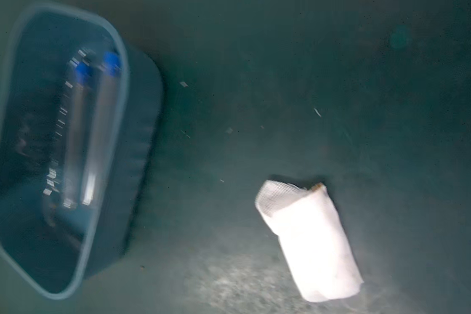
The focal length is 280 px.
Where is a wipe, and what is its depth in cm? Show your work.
Location: (309, 240)
Endpoints: (282, 251), (341, 222)
Size in pixels = √((341 - 282)² + (251 - 222)²) = 66 px
True size ≈ 4.8 cm
Distance from the camera = focal length × true size / size in pixels = 280 × 4.8 / 66 = 20.4 cm
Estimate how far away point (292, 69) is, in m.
0.230
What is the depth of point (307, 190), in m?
0.226
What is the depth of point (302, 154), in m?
0.228
